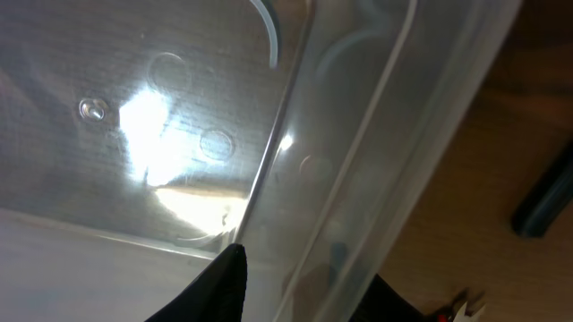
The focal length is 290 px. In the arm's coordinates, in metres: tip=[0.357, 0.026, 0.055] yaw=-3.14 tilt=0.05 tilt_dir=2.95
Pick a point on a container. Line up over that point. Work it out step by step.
Container: pixel (219, 122)
Going straight down, the gripper lands at: (278, 170)
Gap right in the image ≈ -0.029 m
Gap up in the image ≈ 0.027 m
Image right, in the arm's axes = (cos(yaw), sin(yaw)) = (cos(-3.14), sin(-3.14)) = (-1.000, -0.002)
Image up, in the arm's axes = (-sin(yaw), cos(yaw)) = (0.002, -1.000)
Move = gap right × image right + gap up × image up = -0.029 × (-1.000, -0.002) + 0.027 × (0.002, -1.000) = (0.029, -0.027) m
Goal = tip + move = (0.357, 0.026) + (0.029, -0.027) = (0.386, -0.001) m
Distance to move = √(0.029² + (-0.027)²) = 0.040 m
Lined up to begin with (within 0.02 m)? 0.040 ≥ 0.02, so no
